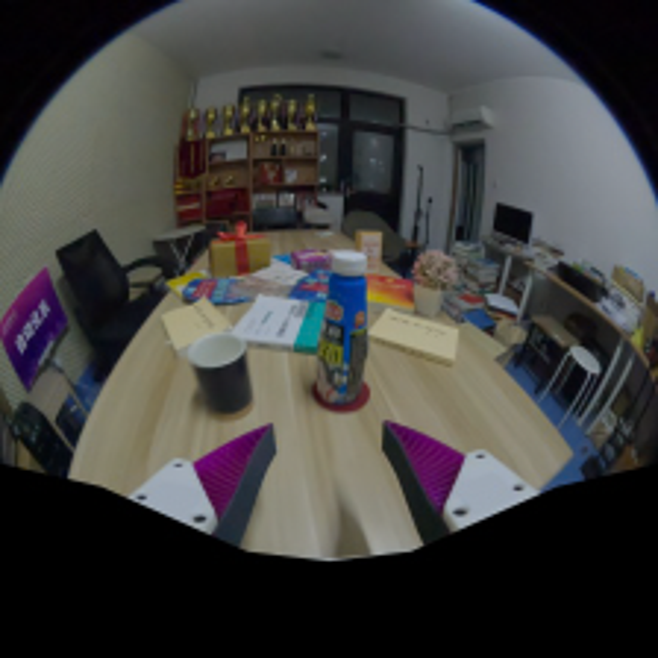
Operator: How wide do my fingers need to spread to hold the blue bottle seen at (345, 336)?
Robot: 0.052 m.
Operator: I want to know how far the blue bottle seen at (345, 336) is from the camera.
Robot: 0.324 m.
